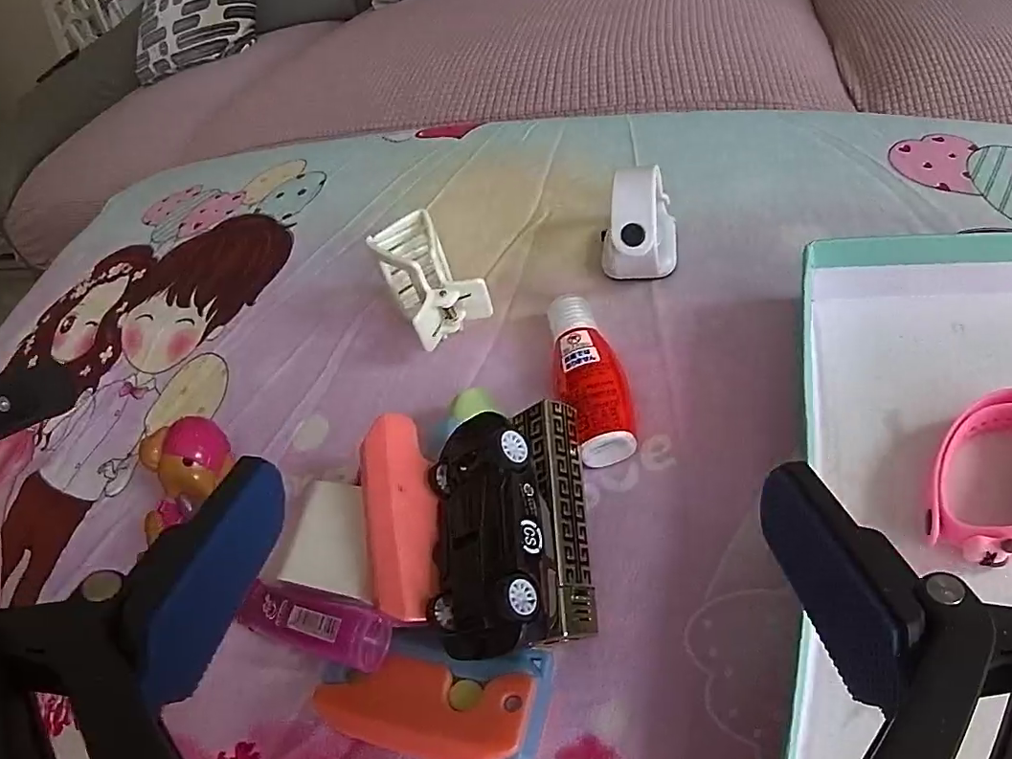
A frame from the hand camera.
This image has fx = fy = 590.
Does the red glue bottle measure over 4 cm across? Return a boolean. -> False
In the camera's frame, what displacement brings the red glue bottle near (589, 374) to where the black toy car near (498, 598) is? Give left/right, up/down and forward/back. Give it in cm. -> Left 3.1 cm; down 4.8 cm; back 7.6 cm
